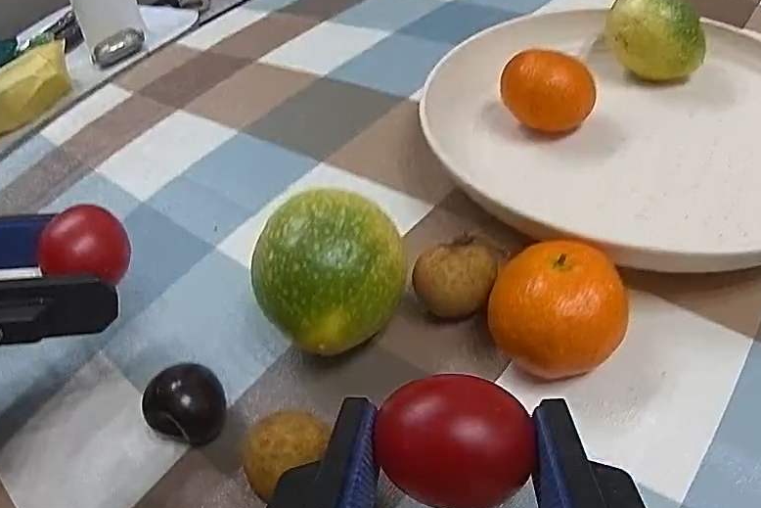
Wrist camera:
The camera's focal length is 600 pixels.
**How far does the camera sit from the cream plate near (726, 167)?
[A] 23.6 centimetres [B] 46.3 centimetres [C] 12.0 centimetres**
A

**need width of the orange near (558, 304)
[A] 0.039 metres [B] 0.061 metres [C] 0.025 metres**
A

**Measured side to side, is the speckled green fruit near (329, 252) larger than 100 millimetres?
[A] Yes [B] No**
B

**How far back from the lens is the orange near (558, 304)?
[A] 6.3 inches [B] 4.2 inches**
A

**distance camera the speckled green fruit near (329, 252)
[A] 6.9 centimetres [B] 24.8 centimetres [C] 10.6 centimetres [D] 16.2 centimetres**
D

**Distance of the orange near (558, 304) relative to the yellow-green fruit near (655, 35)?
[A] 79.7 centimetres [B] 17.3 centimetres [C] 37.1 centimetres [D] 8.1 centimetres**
B

